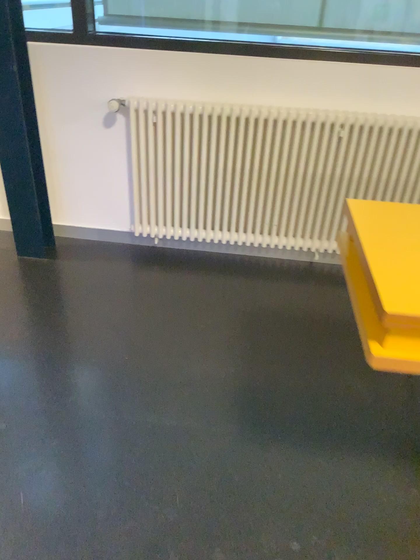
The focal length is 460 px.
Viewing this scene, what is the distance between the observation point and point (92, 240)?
2787 millimetres

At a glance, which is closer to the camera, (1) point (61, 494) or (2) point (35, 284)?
(1) point (61, 494)

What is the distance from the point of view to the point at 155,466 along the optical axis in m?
1.51

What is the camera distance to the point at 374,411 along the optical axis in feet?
5.81

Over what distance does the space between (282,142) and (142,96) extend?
74cm

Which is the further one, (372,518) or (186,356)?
(186,356)

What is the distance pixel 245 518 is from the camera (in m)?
1.38

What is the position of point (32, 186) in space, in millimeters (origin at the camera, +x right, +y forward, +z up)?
(-922, 2430, 460)

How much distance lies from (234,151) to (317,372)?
3.88 ft

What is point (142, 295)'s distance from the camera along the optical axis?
2354 millimetres

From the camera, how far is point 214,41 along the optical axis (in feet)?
7.37

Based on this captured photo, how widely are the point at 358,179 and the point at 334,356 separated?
0.93 m

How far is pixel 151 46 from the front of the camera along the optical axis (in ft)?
7.37

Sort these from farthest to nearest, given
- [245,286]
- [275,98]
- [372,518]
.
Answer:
[245,286], [275,98], [372,518]

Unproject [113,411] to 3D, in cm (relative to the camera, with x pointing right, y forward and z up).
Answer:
(-35, 169, -50)

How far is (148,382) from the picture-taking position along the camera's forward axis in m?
1.83

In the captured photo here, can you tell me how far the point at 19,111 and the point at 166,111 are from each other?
70 cm

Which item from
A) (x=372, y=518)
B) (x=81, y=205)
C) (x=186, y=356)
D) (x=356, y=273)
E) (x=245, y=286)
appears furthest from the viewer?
(x=81, y=205)

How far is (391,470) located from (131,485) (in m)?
0.86

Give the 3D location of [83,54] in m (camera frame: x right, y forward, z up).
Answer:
(-0.62, 2.29, 1.08)

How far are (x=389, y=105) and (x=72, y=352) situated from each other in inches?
72.5

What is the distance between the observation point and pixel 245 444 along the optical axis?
5.27ft

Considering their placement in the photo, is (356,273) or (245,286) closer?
(356,273)
